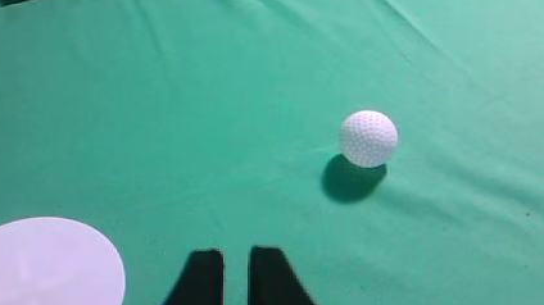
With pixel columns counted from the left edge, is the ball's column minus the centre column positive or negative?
positive
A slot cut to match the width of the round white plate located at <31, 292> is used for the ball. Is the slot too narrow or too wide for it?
too wide
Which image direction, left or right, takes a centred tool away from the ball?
left
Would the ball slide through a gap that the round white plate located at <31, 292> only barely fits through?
yes
